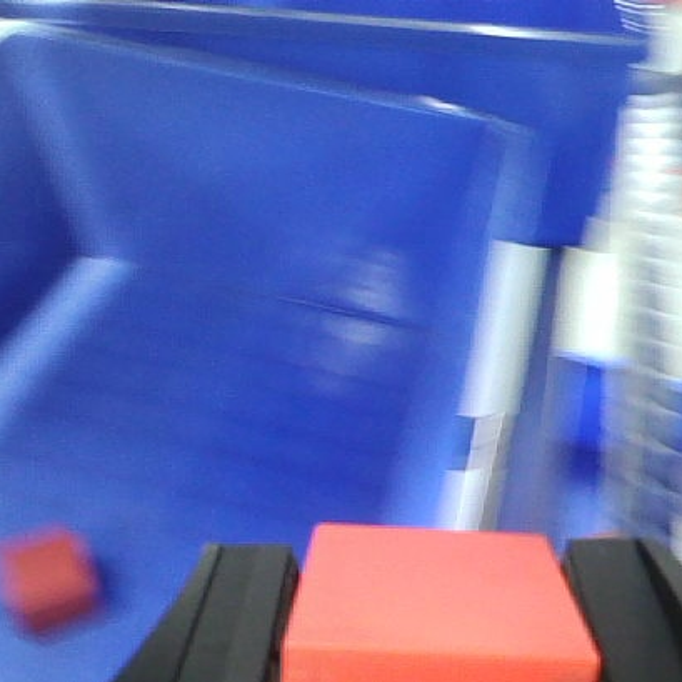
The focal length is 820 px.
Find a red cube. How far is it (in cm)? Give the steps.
Pixel: (45, 571)
Edges: (31, 534), (61, 624)
Size in the image = √((61 − 31)² + (624 − 534)²) = 95 px
Physical size ≈ 4.8 cm
Distance = focal length × physical size ÷ size in the image = 820 × 4.8 ÷ 95 = 41.4 cm
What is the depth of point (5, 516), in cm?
47.2
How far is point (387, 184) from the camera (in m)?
0.543
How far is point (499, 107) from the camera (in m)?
0.575
